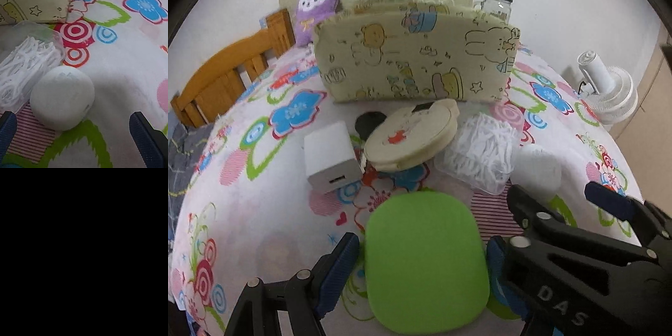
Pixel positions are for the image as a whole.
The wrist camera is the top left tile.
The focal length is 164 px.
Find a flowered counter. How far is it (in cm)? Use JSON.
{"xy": [140, 57], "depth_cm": 16.5}
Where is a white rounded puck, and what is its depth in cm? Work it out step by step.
Pixel: (62, 97)
Opposite edges: (40, 121), (85, 74)
Size in pixels = sqrt((85 - 40)^2 + (121 - 74)^2) = 65 px
Real size ≈ 5.2 cm
Distance from the camera = focal length * real size / size in pixels = 164 * 5.2 / 65 = 13.1 cm
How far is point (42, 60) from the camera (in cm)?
14.6
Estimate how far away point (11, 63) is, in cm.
14.5
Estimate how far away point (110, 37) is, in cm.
18.3
